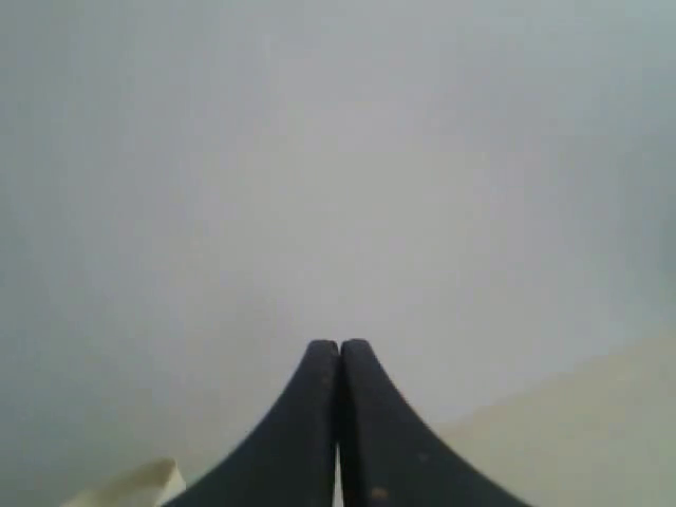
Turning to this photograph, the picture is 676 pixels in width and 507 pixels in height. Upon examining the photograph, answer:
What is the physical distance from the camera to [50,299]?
500mm

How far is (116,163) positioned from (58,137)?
0.166 ft

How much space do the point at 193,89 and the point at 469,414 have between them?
1.520 ft

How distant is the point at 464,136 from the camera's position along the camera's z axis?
0.507 m

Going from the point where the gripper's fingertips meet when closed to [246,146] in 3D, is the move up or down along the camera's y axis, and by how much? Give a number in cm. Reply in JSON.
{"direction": "up", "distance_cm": 11.3}

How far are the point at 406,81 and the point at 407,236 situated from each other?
151mm

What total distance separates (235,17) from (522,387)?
49.9cm

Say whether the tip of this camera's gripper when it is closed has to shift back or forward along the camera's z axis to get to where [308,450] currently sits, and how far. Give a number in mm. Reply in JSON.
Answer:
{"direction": "back", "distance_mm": 47}

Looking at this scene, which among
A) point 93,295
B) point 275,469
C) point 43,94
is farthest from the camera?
point 93,295

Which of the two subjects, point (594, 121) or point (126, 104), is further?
point (594, 121)

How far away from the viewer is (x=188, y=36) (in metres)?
0.446

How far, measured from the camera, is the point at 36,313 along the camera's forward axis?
19.77 inches

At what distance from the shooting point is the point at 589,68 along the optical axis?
50.5 centimetres

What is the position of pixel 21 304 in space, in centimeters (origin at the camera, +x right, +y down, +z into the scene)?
(-29.7, 6.8, 49.8)

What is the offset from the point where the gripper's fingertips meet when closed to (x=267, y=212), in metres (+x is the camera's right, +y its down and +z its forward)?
(-0.067, -0.053, 0.382)

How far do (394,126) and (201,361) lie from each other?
0.309m

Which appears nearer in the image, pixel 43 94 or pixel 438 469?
pixel 438 469

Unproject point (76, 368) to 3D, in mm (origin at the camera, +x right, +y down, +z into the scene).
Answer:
(-259, 135, 525)

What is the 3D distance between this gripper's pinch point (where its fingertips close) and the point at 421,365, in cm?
48.5

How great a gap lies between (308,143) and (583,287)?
344 mm

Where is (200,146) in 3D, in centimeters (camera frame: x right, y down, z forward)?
(-12.3, -7.9, 47.4)

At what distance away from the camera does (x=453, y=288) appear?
55.7 centimetres

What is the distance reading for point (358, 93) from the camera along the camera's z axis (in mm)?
480

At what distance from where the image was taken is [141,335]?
0.524 metres

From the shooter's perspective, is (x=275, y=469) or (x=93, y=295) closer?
(x=275, y=469)

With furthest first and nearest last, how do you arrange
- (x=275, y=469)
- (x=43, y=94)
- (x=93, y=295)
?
(x=93, y=295), (x=43, y=94), (x=275, y=469)

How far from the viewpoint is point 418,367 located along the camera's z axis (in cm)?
58.2
